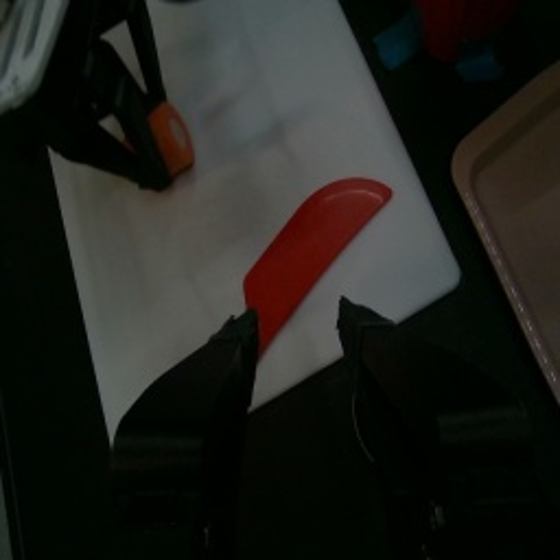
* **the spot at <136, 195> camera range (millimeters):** 285
